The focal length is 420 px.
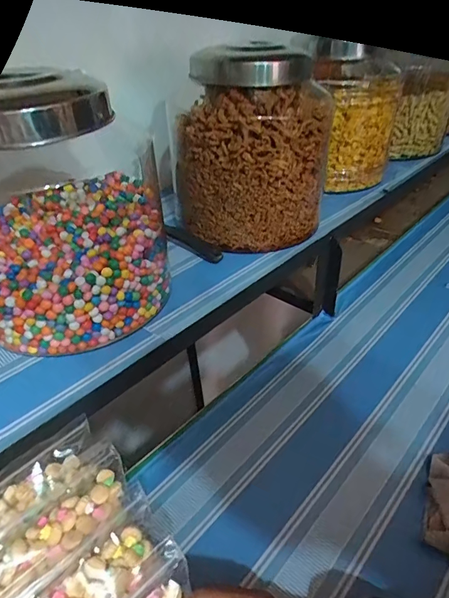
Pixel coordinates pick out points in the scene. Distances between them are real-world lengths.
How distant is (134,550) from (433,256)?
85.3cm

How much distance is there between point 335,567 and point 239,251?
445mm

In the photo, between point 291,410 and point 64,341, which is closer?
point 64,341

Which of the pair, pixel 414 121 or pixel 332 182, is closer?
pixel 332 182

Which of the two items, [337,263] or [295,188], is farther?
[337,263]

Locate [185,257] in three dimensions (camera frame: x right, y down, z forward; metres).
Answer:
(-0.065, -0.068, 0.684)

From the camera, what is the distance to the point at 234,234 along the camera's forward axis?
2.186 feet

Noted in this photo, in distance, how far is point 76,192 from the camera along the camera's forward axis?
0.591 m

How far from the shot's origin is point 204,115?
1.959 feet

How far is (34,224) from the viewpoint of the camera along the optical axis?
1.769 ft

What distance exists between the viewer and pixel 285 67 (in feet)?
1.985

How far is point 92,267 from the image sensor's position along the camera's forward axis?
464 mm

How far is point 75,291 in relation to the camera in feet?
1.500

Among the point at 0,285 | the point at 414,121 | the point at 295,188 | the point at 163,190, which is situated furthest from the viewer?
the point at 414,121

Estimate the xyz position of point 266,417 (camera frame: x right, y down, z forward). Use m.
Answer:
(0.064, 0.182, 0.641)

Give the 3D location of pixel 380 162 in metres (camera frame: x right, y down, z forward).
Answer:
(0.354, -0.310, 0.939)

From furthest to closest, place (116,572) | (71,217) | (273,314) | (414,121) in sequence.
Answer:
1. (273,314)
2. (414,121)
3. (71,217)
4. (116,572)

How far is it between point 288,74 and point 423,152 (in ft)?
2.178

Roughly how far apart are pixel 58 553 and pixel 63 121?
418 mm

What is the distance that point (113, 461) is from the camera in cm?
42.2

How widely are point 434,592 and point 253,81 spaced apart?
65.9 cm

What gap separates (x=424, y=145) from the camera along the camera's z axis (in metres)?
1.110

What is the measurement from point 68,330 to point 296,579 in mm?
363
